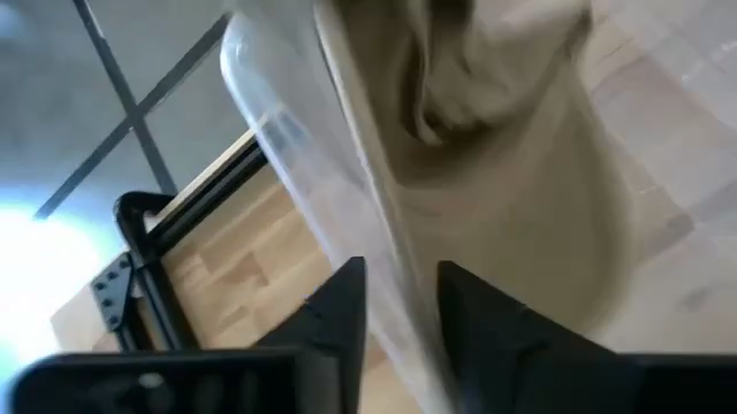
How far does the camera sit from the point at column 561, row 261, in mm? 270 mm
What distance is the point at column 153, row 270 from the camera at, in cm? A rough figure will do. 37 cm
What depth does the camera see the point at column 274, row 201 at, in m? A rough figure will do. 0.36 m
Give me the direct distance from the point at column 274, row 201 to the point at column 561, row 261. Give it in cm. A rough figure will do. 25 cm
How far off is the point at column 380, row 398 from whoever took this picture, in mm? 313 mm
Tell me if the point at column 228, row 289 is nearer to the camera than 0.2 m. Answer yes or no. no
